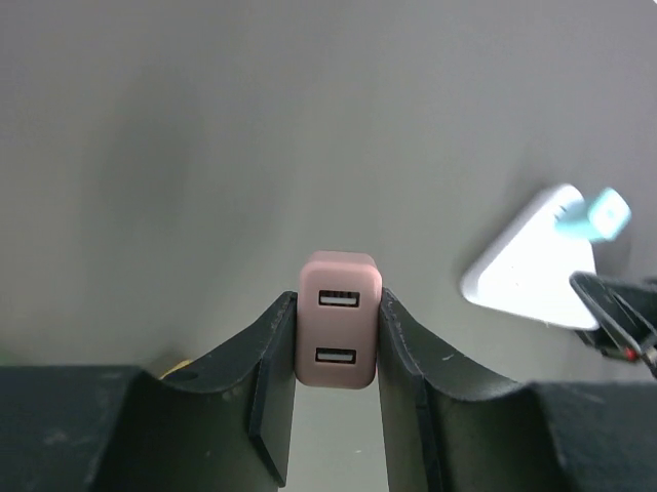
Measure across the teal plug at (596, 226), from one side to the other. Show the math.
Actual span ≈ 4.0 cm
Edges: (584, 200), (603, 241)
Span in pixels = √((603 − 584)² + (241 − 200)²) = 45 px
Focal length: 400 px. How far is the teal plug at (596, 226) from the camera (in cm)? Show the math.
Depth = focal length × actual span ÷ span in pixels = 400 × 4.0 ÷ 45 = 35.6 cm
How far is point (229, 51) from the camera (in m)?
0.274
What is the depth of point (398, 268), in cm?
34.0
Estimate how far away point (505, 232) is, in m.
0.379
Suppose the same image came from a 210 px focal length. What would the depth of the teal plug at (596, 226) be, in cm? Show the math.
Depth = focal length × actual span ÷ span in pixels = 210 × 4.0 ÷ 45 = 18.7 cm
